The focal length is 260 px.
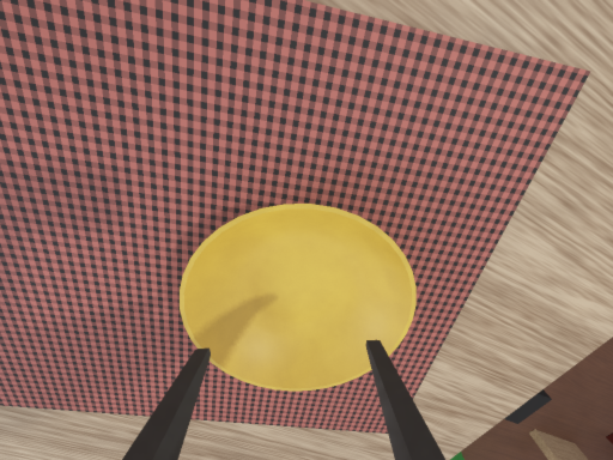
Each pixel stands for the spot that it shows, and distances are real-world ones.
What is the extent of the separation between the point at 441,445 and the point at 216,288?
0.348 meters

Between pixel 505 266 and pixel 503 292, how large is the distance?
28 mm

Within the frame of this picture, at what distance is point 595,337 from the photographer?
0.250 meters

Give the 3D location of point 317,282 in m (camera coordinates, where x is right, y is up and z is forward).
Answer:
(0.009, -0.042, 0.206)

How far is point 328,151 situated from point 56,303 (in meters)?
0.250

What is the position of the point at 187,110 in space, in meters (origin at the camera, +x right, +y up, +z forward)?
(-0.072, 0.072, 0.156)

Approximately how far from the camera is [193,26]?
0.458 ft

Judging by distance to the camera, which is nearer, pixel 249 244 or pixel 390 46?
pixel 390 46

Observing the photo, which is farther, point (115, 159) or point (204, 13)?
point (115, 159)

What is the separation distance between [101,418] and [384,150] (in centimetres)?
38.8

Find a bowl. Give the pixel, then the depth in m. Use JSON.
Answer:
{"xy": [297, 296], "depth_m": 0.211}

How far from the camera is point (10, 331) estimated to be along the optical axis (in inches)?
8.72

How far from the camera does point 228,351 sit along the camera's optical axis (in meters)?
0.203

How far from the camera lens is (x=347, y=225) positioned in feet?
0.544

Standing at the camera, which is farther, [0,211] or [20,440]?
[20,440]

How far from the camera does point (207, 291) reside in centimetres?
18.6

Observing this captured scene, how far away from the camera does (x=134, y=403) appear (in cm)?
26.6

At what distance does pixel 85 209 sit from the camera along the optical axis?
0.588 feet
